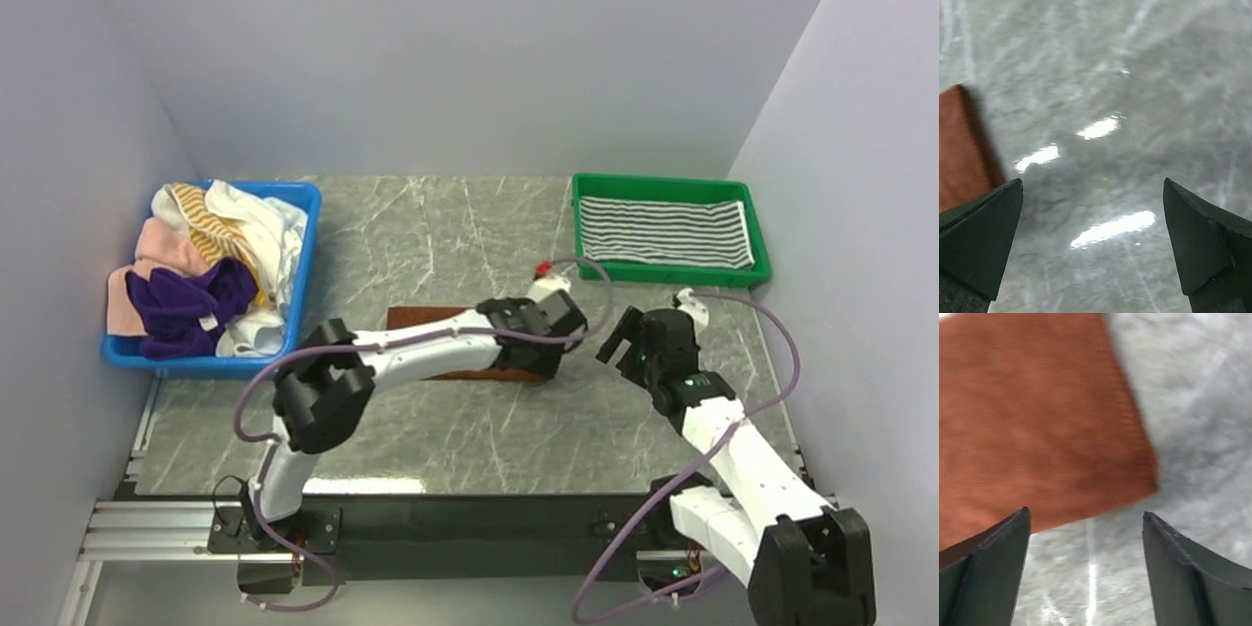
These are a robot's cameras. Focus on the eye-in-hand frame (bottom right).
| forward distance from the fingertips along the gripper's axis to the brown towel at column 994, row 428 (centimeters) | 6.2 |
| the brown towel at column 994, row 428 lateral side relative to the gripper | left |
